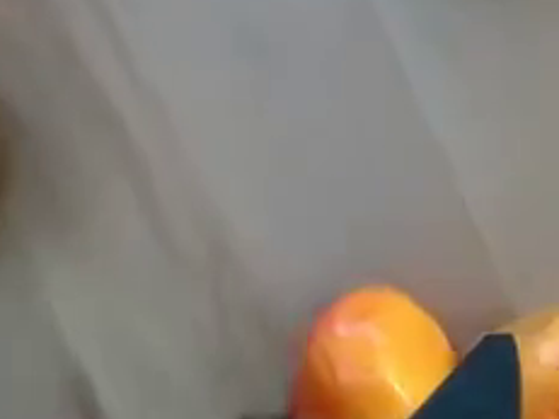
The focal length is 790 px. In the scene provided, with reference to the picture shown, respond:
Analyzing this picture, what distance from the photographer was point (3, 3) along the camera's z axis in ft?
0.617

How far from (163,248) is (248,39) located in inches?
1.89

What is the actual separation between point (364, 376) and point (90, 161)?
79 millimetres

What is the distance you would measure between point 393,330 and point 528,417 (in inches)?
1.17

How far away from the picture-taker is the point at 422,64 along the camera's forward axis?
0.532 ft

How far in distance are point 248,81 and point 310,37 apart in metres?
0.016

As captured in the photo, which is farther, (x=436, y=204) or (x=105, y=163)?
(x=105, y=163)

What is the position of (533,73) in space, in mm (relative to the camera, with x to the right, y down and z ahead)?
(52, -28, 156)

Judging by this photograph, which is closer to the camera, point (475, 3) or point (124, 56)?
point (475, 3)

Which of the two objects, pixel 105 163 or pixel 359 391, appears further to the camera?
pixel 105 163

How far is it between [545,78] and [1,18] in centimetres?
11.7

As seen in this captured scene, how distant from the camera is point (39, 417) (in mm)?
188

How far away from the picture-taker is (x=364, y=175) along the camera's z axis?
0.545 ft

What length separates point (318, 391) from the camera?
148mm

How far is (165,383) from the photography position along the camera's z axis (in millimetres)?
179

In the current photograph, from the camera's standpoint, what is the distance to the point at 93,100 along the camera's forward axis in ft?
0.600

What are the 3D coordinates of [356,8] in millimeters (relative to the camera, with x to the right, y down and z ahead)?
(17, -42, 166)

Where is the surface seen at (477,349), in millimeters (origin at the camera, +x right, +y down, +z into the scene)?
(24, 17, 94)

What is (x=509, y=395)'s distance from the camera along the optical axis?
0.079 meters

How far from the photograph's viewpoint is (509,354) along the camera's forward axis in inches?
3.60

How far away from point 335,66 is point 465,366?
0.093 metres
